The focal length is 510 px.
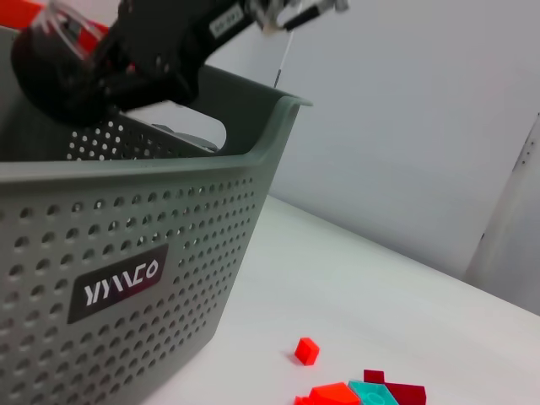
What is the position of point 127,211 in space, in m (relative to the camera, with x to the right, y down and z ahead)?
(-0.054, 0.002, 0.205)

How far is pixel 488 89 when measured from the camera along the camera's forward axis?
30.59 inches

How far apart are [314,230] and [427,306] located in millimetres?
216

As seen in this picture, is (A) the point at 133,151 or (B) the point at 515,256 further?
(B) the point at 515,256

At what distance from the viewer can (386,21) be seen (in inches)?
31.80

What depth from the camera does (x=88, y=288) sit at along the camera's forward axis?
7.95 inches

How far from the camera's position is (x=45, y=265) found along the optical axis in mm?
177

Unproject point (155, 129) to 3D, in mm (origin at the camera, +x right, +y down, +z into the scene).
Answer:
(-91, -64, 431)

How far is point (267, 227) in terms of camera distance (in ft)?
2.36

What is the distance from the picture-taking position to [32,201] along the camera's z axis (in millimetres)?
159

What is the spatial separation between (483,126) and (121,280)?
0.71 m

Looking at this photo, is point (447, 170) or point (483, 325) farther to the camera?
point (447, 170)

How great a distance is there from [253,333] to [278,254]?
211 millimetres

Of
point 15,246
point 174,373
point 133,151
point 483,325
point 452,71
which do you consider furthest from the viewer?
point 452,71

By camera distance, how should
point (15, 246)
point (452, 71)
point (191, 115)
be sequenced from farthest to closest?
point (191, 115), point (452, 71), point (15, 246)

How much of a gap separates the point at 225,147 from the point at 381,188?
1.636ft

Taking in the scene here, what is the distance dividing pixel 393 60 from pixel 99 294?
71.1 cm

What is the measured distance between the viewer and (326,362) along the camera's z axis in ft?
1.39

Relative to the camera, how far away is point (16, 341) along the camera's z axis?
0.588ft

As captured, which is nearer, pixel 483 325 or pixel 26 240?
pixel 26 240

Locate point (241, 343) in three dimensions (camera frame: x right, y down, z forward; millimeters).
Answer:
(-18, 110, 409)

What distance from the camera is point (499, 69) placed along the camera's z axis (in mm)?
769

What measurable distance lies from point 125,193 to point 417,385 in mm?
338
